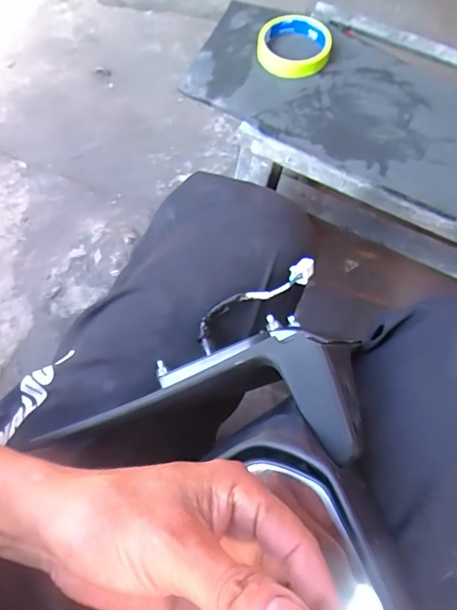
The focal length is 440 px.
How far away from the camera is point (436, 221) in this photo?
486mm

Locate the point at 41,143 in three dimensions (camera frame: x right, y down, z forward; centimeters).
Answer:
(-39.4, -33.9, 91.7)

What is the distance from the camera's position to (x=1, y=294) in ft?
2.60

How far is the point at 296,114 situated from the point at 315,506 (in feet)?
1.39

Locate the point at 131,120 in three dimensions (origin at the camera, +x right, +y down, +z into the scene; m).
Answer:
(-0.207, -0.393, 0.931)

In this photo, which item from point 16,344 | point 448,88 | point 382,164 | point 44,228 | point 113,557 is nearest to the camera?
point 113,557

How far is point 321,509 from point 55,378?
0.770ft

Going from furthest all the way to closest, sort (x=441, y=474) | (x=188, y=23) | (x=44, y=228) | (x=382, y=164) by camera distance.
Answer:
(x=188, y=23) > (x=44, y=228) > (x=382, y=164) > (x=441, y=474)

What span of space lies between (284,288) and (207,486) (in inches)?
7.82

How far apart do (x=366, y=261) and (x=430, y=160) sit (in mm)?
355

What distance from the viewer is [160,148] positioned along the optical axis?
3.033 feet

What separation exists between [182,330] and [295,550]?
0.670 feet

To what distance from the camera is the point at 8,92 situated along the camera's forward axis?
0.98m

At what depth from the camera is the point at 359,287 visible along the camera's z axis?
2.737ft

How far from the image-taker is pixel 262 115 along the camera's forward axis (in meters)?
0.51

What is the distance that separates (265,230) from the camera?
0.39 m

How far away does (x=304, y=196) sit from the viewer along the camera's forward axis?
0.74 meters

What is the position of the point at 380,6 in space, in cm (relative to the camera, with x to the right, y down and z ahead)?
(37.2, -73.0, 106.8)

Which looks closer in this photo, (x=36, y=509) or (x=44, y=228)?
(x=36, y=509)

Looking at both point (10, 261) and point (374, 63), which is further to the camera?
point (10, 261)

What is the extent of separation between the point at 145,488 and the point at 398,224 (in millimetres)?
635

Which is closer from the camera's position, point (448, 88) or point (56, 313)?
point (448, 88)

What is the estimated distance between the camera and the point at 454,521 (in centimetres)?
29.8
